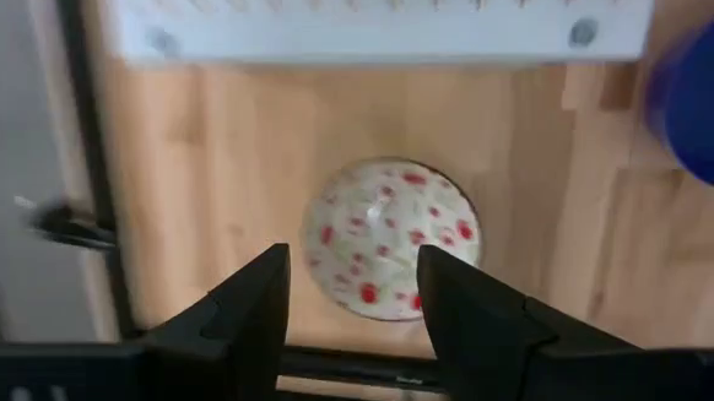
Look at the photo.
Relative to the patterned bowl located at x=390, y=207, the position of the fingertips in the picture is lower.
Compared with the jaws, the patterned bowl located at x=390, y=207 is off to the right.
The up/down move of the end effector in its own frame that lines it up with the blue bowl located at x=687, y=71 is 4.6 cm up.
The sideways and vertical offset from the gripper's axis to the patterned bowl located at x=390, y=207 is 4.1 cm to the right and 6.0 cm down.
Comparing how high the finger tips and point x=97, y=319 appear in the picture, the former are higher.
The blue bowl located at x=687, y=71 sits 26.9 cm from the gripper's fingertips.
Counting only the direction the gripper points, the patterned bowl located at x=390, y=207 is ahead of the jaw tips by 19.8 cm.
